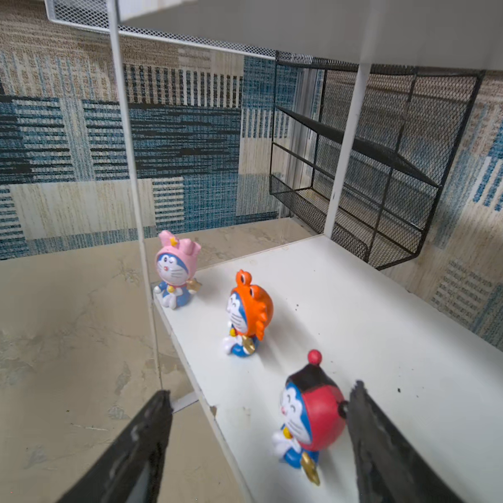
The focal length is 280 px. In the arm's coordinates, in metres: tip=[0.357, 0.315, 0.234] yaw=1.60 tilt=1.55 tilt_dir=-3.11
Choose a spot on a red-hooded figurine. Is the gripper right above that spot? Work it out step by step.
Red-hooded figurine: pixel (313, 418)
Going straight down, the gripper lands at: (242, 499)
Error right in the image ≈ 0.024 m
Error up in the image ≈ 0.009 m
Image right, in the arm's axes = (cos(yaw), sin(yaw)) = (cos(1.60), sin(1.60)) = (-0.029, 1.000)
Image up, in the arm's axes = (-sin(yaw), cos(yaw)) = (-1.000, -0.029)
Move = error right × image right + error up × image up = 0.024 × (-0.029, 1.000) + 0.009 × (-1.000, -0.029) = (-0.010, 0.024) m
New position = tip + move = (0.357, 0.315) + (-0.010, 0.024) = (0.347, 0.339) m
Length of the move = √((-0.010)² + 0.024²) = 0.026 m
Lined up (within 0.02 m)? 0.026 ≥ 0.02, so no
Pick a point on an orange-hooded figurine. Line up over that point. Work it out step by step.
Orange-hooded figurine: pixel (250, 309)
Going straight down, the gripper lands at: (242, 499)
Error right in the image ≈ -0.002 m
Error up in the image ≈ 0.066 m
Image right, in the arm's axes = (cos(yaw), sin(yaw)) = (cos(1.60), sin(1.60)) = (-0.029, 1.000)
Image up, in the arm's axes = (-sin(yaw), cos(yaw)) = (-1.000, -0.029)
Move = error right × image right + error up × image up = -0.002 × (-0.029, 1.000) + 0.066 × (-1.000, -0.029) = (-0.066, -0.004) m
New position = tip + move = (0.357, 0.315) + (-0.066, -0.004) = (0.291, 0.311) m
Length of the move = √((-0.066)² + (-0.004)²) = 0.066 m
Lined up to begin with (within 0.02 m)? 0.066 ≥ 0.02, so no
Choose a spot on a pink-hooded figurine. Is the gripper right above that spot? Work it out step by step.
Pink-hooded figurine: pixel (174, 265)
Going straight down, the gripper lands at: (242, 499)
Error right in the image ≈ -0.055 m
Error up in the image ≈ 0.108 m
Image right, in the arm's axes = (cos(yaw), sin(yaw)) = (cos(1.60), sin(1.60)) = (-0.029, 1.000)
Image up, in the arm's axes = (-sin(yaw), cos(yaw)) = (-1.000, -0.029)
Move = error right × image right + error up × image up = -0.055 × (-0.029, 1.000) + 0.108 × (-1.000, -0.029) = (-0.106, -0.058) m
New position = tip + move = (0.357, 0.315) + (-0.106, -0.058) = (0.251, 0.257) m
Length of the move = √((-0.106)² + (-0.058)²) = 0.121 m
Lined up (within 0.02 m)? 0.121 ≥ 0.02, so no
